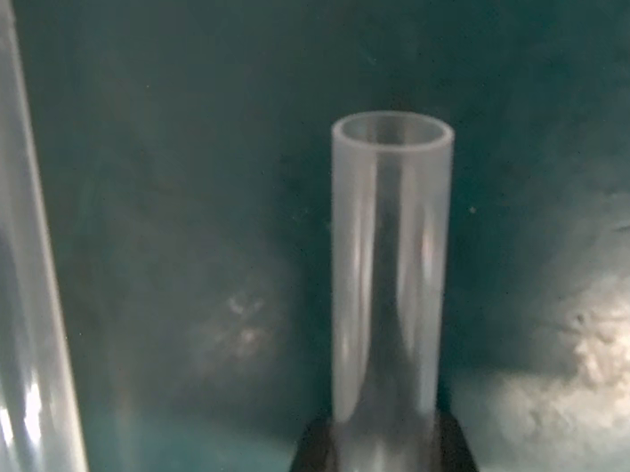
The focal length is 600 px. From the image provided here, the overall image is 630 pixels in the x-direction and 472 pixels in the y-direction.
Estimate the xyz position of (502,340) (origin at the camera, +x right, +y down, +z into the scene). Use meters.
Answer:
(0.028, 0.014, 0.088)

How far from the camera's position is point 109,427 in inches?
4.25

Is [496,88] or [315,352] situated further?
[315,352]

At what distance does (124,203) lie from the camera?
91 mm

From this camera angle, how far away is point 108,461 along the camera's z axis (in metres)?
0.111

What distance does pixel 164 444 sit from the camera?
4.22 inches

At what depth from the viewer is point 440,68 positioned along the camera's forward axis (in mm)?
74

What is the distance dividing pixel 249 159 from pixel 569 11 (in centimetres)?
4.6

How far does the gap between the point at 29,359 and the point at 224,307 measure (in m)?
0.033

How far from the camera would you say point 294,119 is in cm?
8.1

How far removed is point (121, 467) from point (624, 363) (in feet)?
0.269

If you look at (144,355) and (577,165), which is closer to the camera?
(577,165)

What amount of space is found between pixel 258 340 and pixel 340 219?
0.023 metres

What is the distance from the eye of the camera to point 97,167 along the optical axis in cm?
9.0

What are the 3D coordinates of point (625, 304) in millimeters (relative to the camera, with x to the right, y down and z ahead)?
(44, 9, 82)

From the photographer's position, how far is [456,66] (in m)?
0.074

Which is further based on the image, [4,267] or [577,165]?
[4,267]
